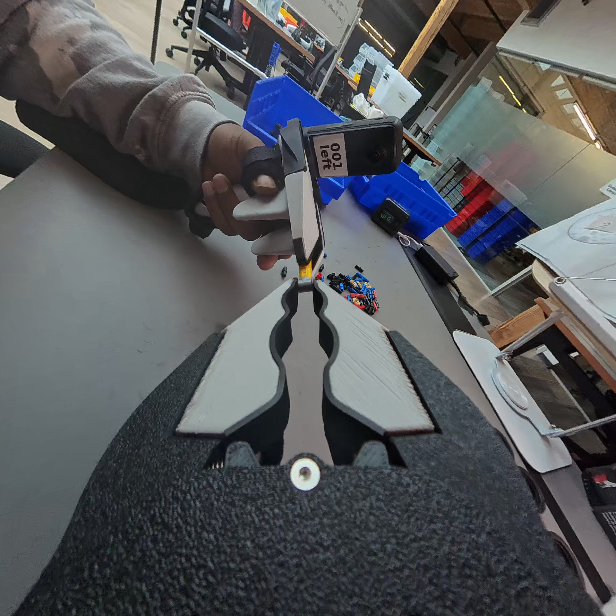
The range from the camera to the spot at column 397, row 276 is 0.50 m.
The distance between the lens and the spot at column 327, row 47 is 2.91 m.
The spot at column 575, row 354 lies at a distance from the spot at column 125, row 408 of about 2.02 m.
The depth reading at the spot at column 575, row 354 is 1.41 m.
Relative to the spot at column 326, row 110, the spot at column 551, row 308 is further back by 0.81 m.
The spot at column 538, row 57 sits 3.90 m from the camera.
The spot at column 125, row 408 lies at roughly 0.16 m from the camera.
